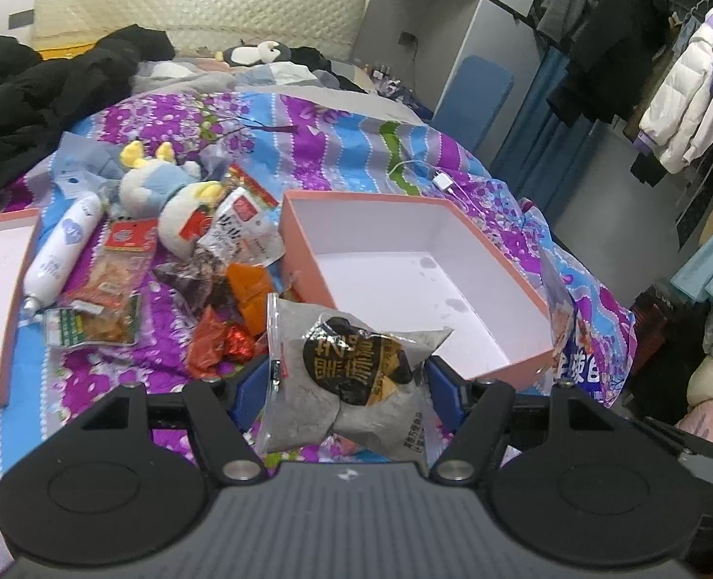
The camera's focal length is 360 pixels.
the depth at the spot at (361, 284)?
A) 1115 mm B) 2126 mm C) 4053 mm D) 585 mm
D)
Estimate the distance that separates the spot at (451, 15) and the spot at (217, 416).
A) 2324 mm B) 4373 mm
A)
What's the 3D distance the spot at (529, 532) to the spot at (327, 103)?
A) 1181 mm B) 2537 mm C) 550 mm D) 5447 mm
A)
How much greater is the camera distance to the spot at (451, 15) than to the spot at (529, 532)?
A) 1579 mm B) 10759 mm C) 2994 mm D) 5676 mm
A)
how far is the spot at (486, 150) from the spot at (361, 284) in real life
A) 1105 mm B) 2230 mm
B)
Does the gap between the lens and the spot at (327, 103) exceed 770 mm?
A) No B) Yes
B)
